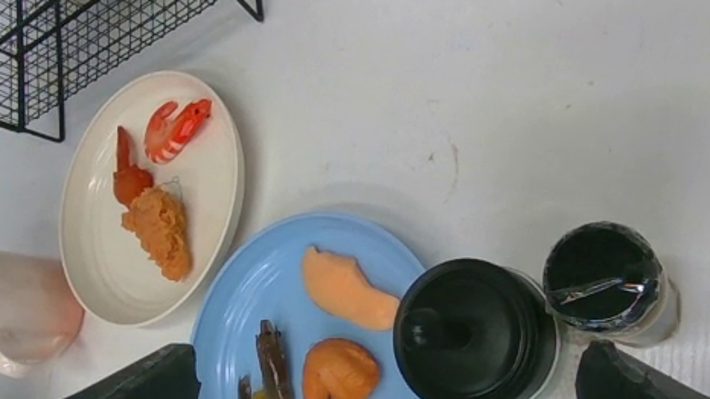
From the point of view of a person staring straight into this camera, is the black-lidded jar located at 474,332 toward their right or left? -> left
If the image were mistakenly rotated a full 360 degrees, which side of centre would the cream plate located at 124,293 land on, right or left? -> left
